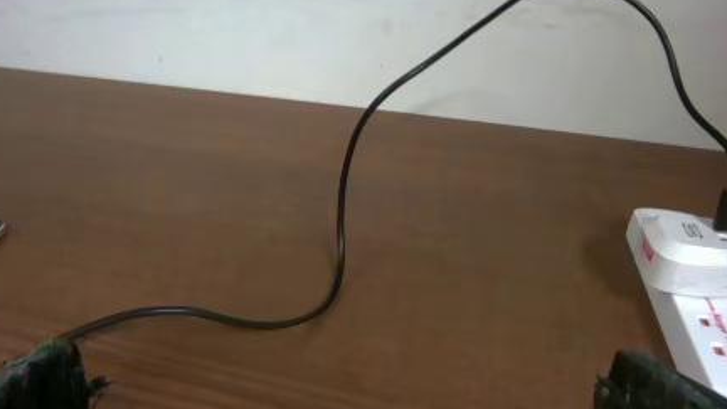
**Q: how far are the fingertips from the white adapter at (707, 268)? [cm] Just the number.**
31.6

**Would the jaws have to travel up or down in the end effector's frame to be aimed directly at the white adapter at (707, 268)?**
down

